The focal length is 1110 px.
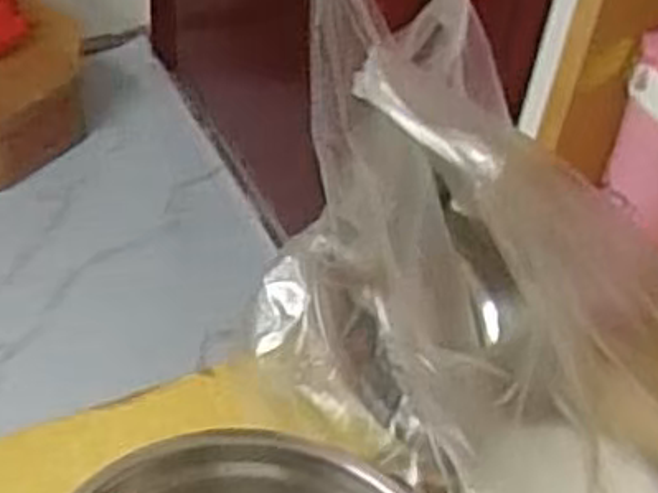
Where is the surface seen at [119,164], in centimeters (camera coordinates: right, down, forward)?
(-38.9, -15.3, 204.3)

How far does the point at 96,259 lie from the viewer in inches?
71.77

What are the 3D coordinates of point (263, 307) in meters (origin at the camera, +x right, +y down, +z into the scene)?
(-0.039, 0.035, 0.649)

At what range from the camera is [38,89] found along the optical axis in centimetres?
186.4

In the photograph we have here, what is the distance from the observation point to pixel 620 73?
684 mm

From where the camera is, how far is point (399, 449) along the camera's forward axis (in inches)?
26.08

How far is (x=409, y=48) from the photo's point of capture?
1.983 feet

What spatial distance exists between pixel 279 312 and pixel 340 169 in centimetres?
11.8

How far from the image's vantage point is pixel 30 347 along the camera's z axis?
5.699 feet

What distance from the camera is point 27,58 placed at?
6.260 ft

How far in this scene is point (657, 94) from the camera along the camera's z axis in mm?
663

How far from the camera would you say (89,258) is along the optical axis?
1.83 metres

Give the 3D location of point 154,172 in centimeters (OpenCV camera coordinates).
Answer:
(-32.2, -13.6, 202.8)
